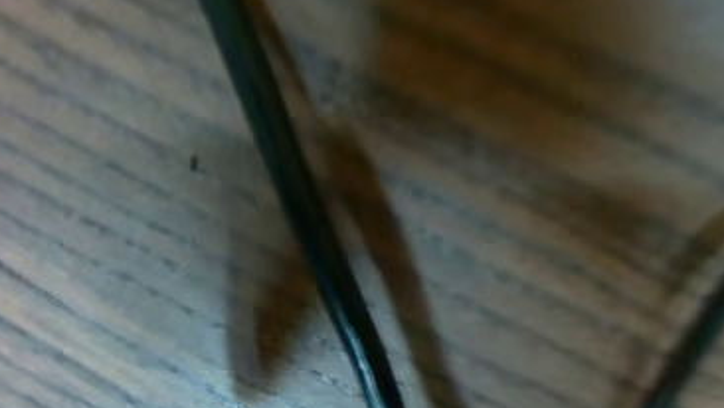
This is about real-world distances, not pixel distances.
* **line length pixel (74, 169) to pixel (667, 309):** 0.088 m
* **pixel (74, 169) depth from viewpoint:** 0.096 m
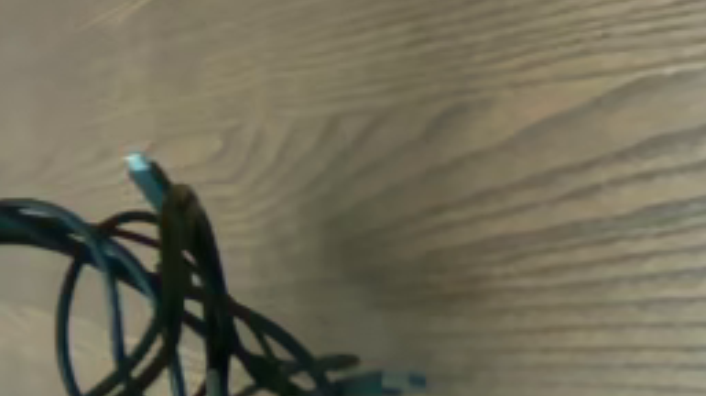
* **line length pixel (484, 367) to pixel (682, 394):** 0.087 m
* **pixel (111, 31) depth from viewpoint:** 0.592 m
